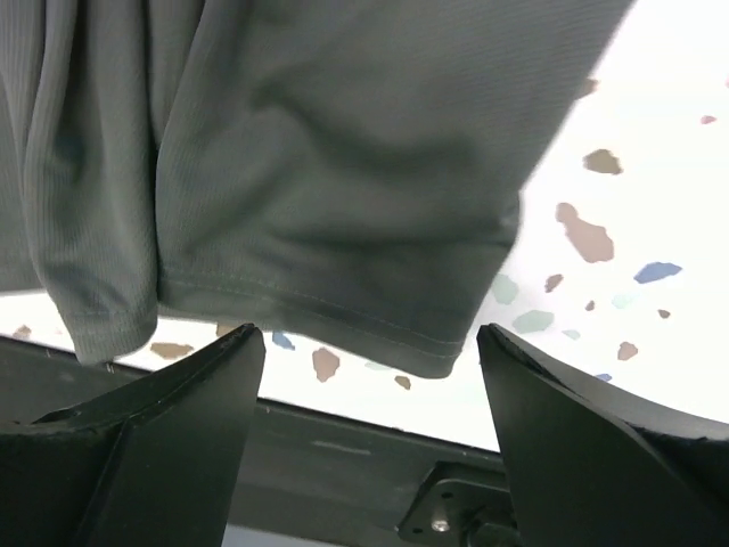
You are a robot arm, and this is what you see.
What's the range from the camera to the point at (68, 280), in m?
About 0.139 metres.

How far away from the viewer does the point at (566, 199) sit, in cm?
About 14.7 centimetres.

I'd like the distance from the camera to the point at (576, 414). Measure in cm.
About 7.9 centimetres.

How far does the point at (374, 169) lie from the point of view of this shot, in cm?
About 13.5 centimetres.

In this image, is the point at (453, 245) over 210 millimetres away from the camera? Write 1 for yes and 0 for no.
0

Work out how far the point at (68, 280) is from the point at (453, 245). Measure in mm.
About 123 millimetres.

